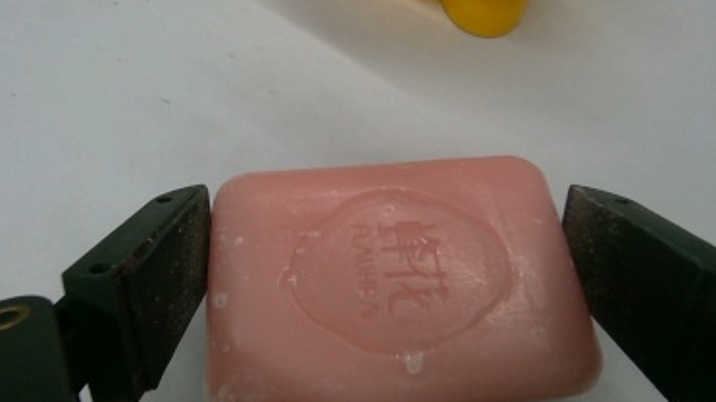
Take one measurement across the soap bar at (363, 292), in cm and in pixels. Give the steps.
Physical span ≈ 6.8 cm
Opposite edges: (208, 304), (576, 278)
Apparent span = √((576 − 208)² + (304 − 278)²) = 369 px
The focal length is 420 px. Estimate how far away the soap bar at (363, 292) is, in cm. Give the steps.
Depth = focal length × physical span ÷ apparent span = 420 × 6.8 ÷ 369 = 7.7 cm
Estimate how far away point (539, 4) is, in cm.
16.0
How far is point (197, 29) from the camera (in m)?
0.15
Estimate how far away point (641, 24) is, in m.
0.16
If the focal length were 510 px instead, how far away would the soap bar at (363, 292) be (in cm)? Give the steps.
Depth = focal length × physical span ÷ apparent span = 510 × 6.8 ÷ 369 = 9.4 cm
